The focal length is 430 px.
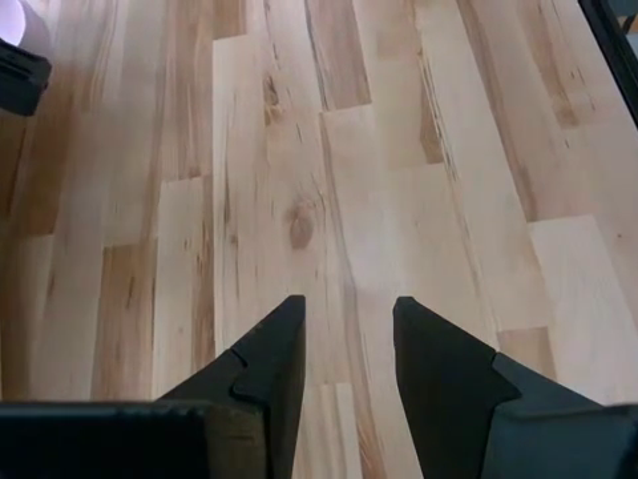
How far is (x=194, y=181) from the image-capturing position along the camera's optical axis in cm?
34.3

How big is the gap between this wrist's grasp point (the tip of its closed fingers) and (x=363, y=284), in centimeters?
18.8

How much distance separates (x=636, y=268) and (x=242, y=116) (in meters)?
0.307

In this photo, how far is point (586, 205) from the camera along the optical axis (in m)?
0.295

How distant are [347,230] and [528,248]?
0.403 feet

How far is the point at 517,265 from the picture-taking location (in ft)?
0.939

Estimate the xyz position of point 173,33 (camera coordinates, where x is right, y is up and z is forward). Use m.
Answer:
(-0.140, 0.197, 0.411)

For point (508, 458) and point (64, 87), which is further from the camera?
point (64, 87)

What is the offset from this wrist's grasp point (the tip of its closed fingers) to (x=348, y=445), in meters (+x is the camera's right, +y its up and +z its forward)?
(0.009, -0.106, 0.153)

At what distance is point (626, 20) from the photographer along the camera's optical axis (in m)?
0.355

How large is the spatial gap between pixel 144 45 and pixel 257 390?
0.436 meters

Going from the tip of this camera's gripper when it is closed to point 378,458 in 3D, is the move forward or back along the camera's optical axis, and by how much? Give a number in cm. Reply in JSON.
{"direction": "forward", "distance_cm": 14.9}

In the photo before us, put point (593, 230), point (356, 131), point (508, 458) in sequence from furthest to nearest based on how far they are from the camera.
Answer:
point (356, 131), point (593, 230), point (508, 458)

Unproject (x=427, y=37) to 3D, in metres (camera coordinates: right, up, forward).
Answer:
(0.092, 0.172, 0.368)

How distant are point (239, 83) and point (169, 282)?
184 mm

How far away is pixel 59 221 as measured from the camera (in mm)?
346

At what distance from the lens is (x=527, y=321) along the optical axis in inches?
10.76

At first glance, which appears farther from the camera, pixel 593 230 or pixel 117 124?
pixel 117 124

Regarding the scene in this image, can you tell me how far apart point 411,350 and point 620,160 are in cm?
30.0

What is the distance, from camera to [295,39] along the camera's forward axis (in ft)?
1.270

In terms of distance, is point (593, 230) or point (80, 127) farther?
point (80, 127)

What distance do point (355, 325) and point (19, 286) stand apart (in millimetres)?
260

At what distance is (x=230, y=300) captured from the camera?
0.996 feet

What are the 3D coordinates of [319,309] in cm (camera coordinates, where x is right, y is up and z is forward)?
(0.0, -4.8, 29.3)

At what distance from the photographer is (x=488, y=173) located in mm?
313

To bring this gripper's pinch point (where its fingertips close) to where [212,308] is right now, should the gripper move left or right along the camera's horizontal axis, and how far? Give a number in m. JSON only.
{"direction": "left", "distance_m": 0.085}

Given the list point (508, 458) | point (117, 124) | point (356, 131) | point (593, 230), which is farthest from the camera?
point (117, 124)
